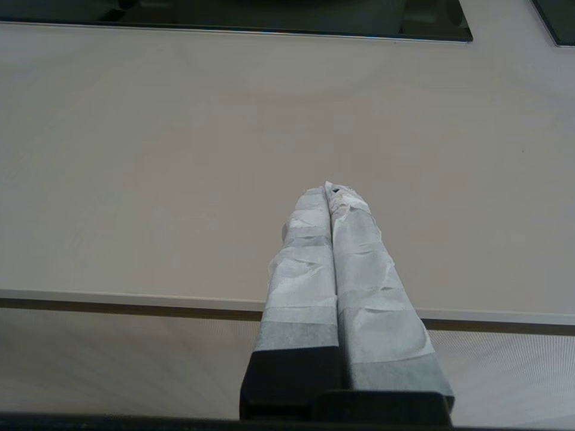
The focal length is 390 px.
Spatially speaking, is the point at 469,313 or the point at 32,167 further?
the point at 32,167

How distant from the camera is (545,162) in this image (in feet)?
0.924

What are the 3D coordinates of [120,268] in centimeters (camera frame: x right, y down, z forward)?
(-10.0, 3.2, 23.4)

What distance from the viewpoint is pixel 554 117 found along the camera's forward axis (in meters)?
0.308

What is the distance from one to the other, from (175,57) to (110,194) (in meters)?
0.155

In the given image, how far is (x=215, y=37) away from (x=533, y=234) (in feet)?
1.039

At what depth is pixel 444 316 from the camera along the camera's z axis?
219mm

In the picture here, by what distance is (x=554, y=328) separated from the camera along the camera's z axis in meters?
0.217

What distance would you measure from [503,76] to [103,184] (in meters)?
0.343

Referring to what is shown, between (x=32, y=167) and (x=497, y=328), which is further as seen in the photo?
(x=32, y=167)

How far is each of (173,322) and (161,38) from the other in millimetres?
273

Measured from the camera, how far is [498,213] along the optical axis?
10.10 inches

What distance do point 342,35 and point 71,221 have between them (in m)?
0.286

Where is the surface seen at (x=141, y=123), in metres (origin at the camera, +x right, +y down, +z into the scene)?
(-0.114, -0.072, 0.304)

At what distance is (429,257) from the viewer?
0.783ft

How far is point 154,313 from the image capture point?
0.737ft

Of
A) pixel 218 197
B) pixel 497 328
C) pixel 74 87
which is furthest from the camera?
pixel 74 87

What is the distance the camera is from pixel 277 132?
29.7cm

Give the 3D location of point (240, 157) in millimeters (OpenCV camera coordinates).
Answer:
(-34, -43, 284)

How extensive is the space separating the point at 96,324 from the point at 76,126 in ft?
0.521

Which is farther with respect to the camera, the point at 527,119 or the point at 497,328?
the point at 527,119

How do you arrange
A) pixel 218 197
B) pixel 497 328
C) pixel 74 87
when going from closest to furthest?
1. pixel 497 328
2. pixel 218 197
3. pixel 74 87

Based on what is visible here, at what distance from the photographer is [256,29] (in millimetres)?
372
